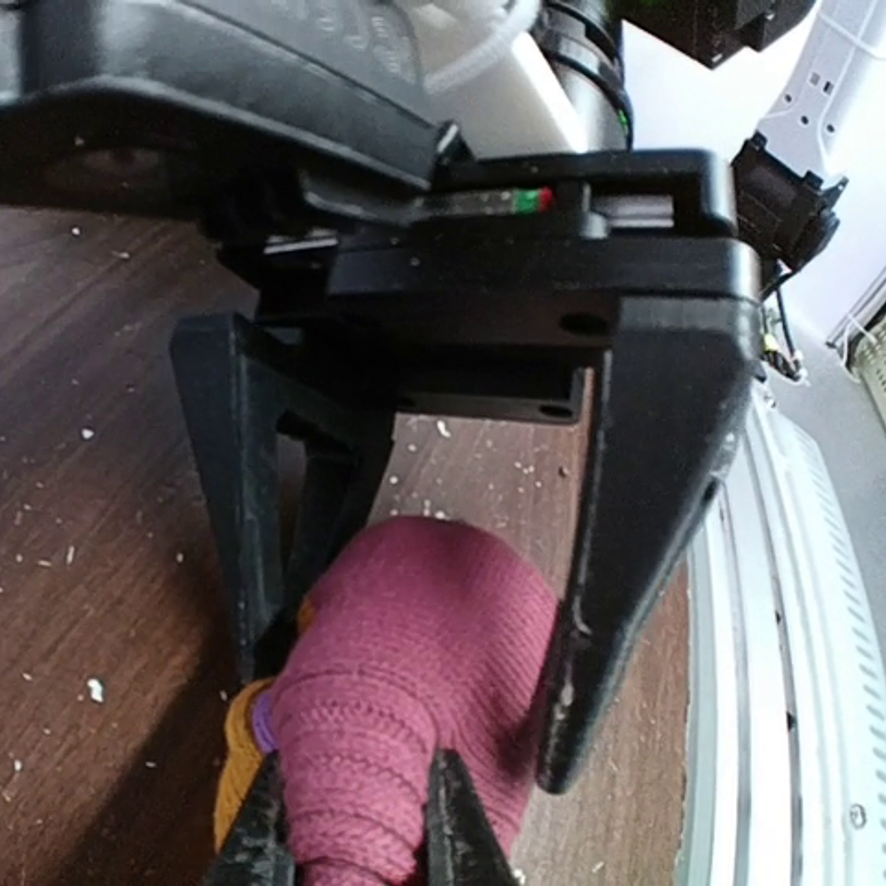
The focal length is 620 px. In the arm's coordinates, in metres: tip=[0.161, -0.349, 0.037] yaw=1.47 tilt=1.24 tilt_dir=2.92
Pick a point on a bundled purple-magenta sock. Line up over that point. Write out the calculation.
Bundled purple-magenta sock: pixel (418, 659)
Where the gripper would land: (359, 778)
Offset right in the image ≈ 0.004 m
Offset up in the image ≈ 0.016 m
Image right, in the arm's axes = (cos(yaw), sin(yaw)) = (cos(1.47), sin(1.47)) = (0.101, 0.995)
Image up, in the arm's axes = (-sin(yaw), cos(yaw)) = (-0.995, 0.101)
Move = offset right * image right + offset up * image up = 0.004 * (0.101, 0.995) + 0.016 * (-0.995, 0.101) = (-0.016, 0.006) m
Goal = tip + move = (0.161, -0.349) + (-0.016, 0.006) = (0.145, -0.343) m
Length of the move = sqrt((-0.016)^2 + 0.006^2) = 0.017 m
Lined up before the move (within 0.02 m)? 0.017 < 0.02, so yes
